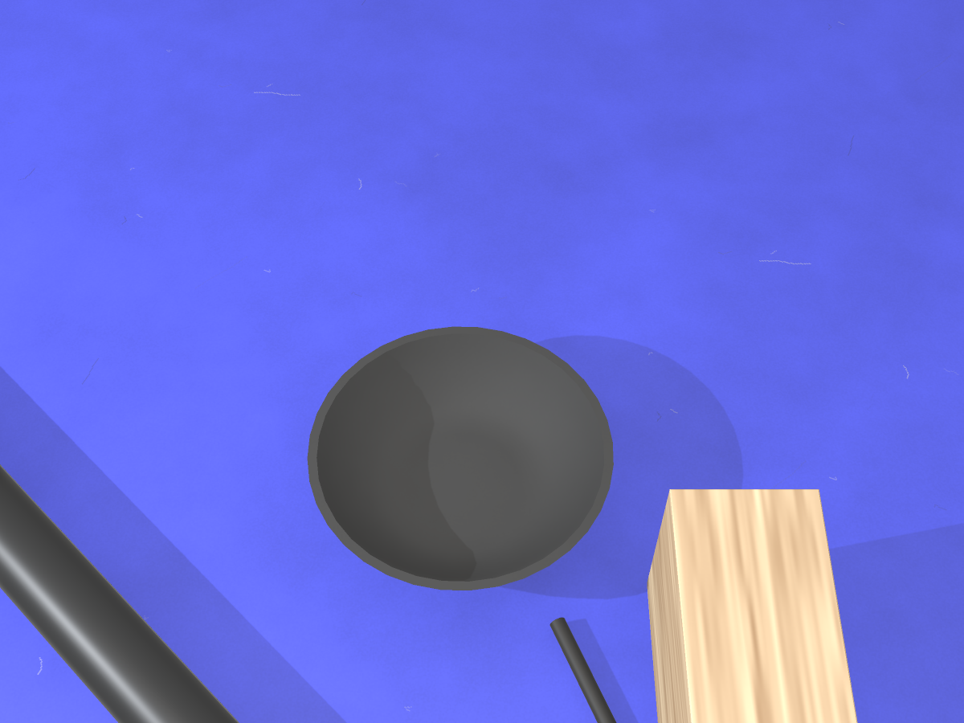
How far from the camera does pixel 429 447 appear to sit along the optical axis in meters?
0.458

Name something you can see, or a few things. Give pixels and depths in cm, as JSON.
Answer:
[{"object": "bowl", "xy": [460, 458], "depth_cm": 45.5}]

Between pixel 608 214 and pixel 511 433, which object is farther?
pixel 608 214

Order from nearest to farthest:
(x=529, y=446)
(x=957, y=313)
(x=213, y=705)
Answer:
1. (x=213, y=705)
2. (x=529, y=446)
3. (x=957, y=313)

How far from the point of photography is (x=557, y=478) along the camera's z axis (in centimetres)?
44.7

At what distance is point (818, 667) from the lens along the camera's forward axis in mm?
352

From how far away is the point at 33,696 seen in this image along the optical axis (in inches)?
16.20

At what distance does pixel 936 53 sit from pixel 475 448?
0.279m

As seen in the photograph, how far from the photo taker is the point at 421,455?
45.6 cm

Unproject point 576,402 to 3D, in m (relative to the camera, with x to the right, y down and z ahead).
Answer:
(0.031, 0.013, 0.448)

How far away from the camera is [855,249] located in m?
0.513

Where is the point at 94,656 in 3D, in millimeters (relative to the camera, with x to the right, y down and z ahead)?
(-113, 86, 394)

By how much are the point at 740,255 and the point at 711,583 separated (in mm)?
181

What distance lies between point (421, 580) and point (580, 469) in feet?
0.225

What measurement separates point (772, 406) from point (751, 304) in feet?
0.147

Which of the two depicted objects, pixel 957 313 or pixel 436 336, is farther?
pixel 957 313

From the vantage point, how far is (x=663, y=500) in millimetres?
451

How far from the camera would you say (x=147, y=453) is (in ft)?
1.510
